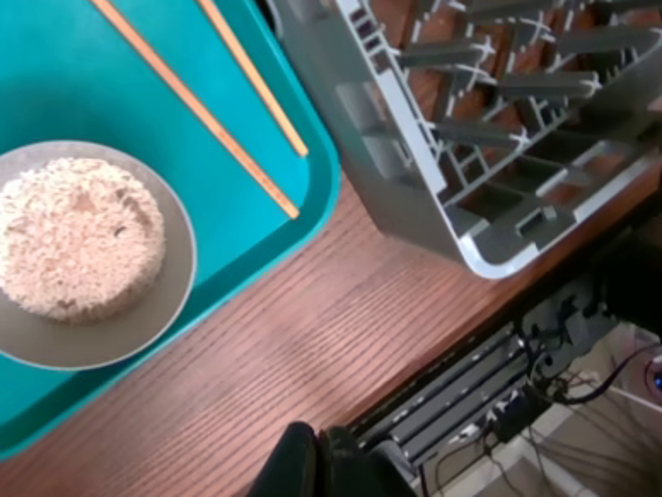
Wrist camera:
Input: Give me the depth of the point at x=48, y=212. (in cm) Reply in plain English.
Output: That's 29.4 cm.
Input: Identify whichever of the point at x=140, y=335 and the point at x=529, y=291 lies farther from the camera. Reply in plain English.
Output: The point at x=529, y=291 is the farther one.
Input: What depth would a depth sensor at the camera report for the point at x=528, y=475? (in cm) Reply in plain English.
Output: Maybe 162.0 cm.
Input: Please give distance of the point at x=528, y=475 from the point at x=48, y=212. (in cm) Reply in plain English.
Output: Roughly 166.0 cm in a straight line.
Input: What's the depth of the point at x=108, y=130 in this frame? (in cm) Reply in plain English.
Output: The point at x=108, y=130 sits about 30.7 cm away.
